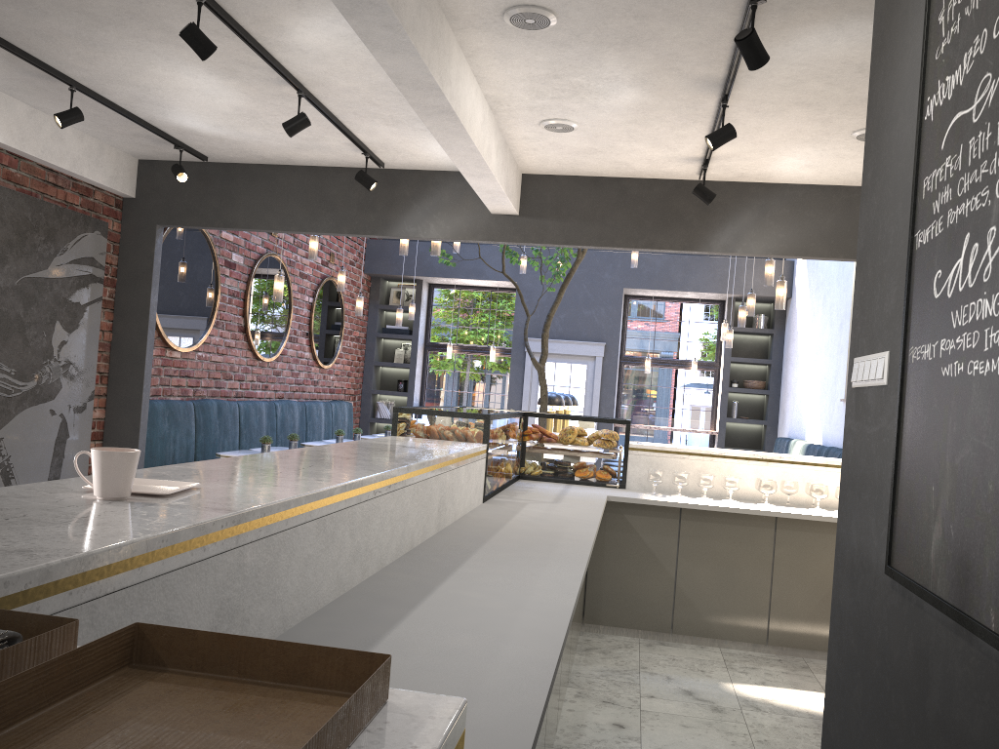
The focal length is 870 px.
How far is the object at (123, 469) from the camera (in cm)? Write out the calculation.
Edges: (85, 484), (199, 484)
Real size: about 23.3 cm
Size in the image = 199 - 85 = 114 px
Depth = focal length * real size / size in the image = 870 * 23.3 / 114 = 177.8 cm
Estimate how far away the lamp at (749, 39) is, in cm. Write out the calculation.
Edges: (751, 0), (763, 65)
Real size: about 25.4 cm
Size in the image = sqrt((763 - 751)^2 + (65 - 0)^2) = 66 px
Depth = focal length * real size / size in the image = 870 * 25.4 / 66 = 334.8 cm
